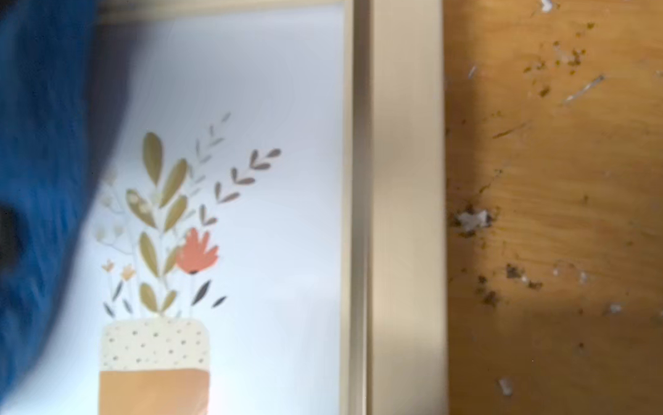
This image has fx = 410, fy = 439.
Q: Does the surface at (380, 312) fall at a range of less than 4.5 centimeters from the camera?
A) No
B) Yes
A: A
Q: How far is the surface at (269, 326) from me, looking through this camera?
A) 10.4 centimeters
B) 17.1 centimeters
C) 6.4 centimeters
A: A
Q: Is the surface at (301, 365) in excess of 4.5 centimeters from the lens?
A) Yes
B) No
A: A
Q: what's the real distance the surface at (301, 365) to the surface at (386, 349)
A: 2.4 centimeters
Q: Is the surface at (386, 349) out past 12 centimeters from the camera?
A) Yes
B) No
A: B
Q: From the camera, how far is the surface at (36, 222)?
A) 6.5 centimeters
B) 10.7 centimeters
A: B
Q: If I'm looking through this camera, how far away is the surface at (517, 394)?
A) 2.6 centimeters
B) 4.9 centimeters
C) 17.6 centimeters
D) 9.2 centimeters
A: D
